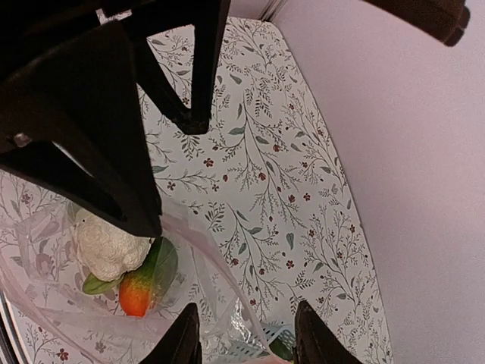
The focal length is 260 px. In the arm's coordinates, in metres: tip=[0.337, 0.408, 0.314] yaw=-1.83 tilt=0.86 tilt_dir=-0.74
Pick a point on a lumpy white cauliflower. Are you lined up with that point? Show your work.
Lumpy white cauliflower: at (108, 250)
Going straight down, the gripper lands at: (153, 275)
Offset right in the image ≈ -0.059 m
Offset up in the image ≈ 0.028 m
Image right, in the arm's axes = (cos(yaw), sin(yaw)) = (cos(-1.83), sin(-1.83)) = (-0.256, -0.967)
Image up, in the arm's axes = (-sin(yaw), cos(yaw)) = (0.967, -0.256)
Move = offset right * image right + offset up * image up = -0.059 * (-0.256, -0.967) + 0.028 * (0.967, -0.256) = (0.042, 0.050) m
Goal = tip + move = (0.337, 0.408) + (0.042, 0.050) = (0.379, 0.458) m
Length of the move = sqrt(0.042^2 + 0.050^2) = 0.065 m
Lined up (within 0.02 m)? 0.065 >= 0.02, so no
